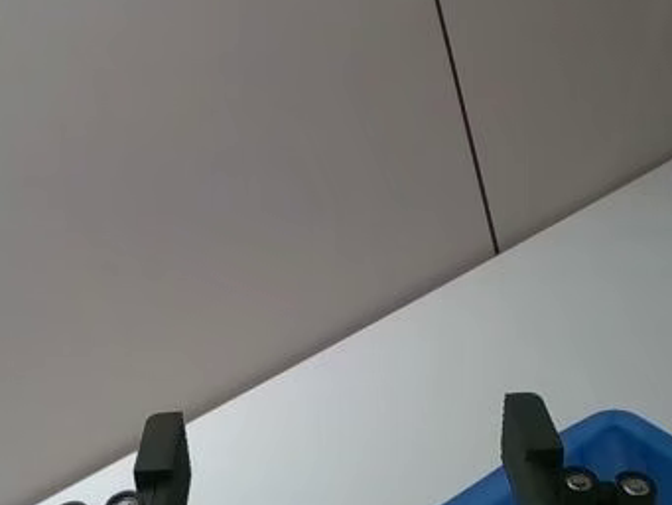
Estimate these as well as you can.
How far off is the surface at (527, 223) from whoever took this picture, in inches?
27.0 in
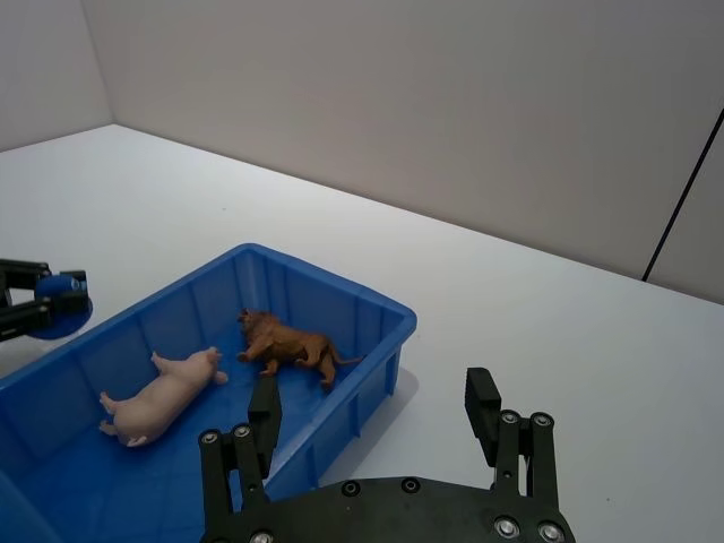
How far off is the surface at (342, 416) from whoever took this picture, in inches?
11.2 in
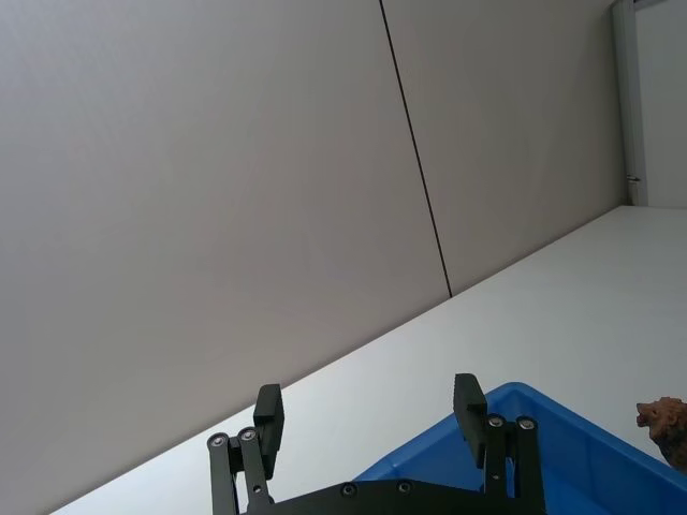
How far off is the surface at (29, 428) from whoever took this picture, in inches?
17.0 in
